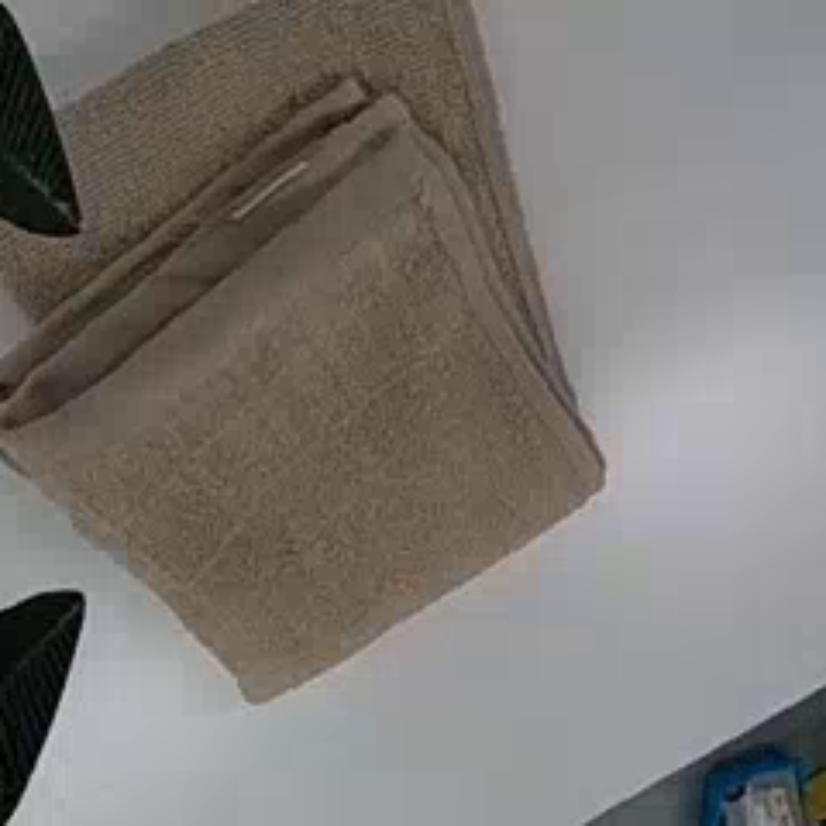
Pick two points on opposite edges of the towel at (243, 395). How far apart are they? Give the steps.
True size ≈ 18.7 cm
Edge pixels: (53, 494), (515, 255)
Apparent size = sqrt((515 - 53)^2 + (494 - 255)^2) = 520 px
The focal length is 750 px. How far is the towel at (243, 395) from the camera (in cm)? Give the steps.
Distance from the camera = focal length * true size / apparent size = 750 * 18.7 / 520 = 27.0 cm
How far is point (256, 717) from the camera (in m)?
0.343
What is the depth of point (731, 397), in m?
0.352
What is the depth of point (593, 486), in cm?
30.7
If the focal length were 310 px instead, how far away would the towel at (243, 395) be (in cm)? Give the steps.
Distance from the camera = focal length * true size / apparent size = 310 * 18.7 / 520 = 11.1 cm
